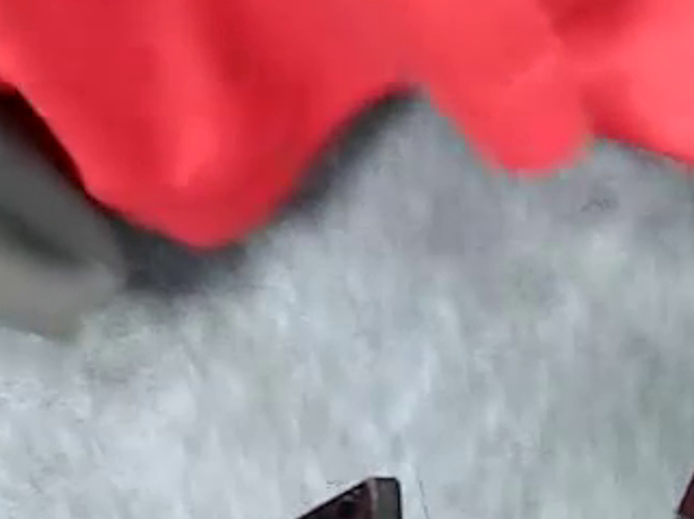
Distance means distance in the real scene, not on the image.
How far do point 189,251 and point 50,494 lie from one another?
5.9cm

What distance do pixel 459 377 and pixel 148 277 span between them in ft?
0.214

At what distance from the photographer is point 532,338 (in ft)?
0.637

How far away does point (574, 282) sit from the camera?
0.631 feet

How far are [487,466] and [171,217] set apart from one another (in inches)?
3.28

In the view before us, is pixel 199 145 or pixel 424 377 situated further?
pixel 424 377

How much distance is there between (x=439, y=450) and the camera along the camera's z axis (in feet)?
0.650

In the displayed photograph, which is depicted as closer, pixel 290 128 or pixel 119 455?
pixel 290 128

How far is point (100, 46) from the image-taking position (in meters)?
0.148

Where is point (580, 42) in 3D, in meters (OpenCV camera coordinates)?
(0.039, -0.036, 0.164)

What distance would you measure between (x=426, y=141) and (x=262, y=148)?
1.65 inches

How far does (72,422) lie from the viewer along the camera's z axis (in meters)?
0.206

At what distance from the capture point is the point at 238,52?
15.6 cm

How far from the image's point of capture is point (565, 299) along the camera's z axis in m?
0.193

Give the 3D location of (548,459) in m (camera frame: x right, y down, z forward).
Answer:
(0.041, 0.041, 0.197)

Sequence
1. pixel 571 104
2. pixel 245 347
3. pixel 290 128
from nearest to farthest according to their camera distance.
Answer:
pixel 571 104, pixel 290 128, pixel 245 347

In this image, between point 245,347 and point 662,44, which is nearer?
point 662,44

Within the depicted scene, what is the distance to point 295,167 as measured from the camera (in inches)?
6.77

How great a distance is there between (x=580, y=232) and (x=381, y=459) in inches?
2.41

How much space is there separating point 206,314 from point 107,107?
61 mm

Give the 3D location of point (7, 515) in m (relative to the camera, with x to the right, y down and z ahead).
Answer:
(-0.071, 0.054, 0.210)

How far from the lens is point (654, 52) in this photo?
16.4 centimetres

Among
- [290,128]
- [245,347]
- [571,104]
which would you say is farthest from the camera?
[245,347]
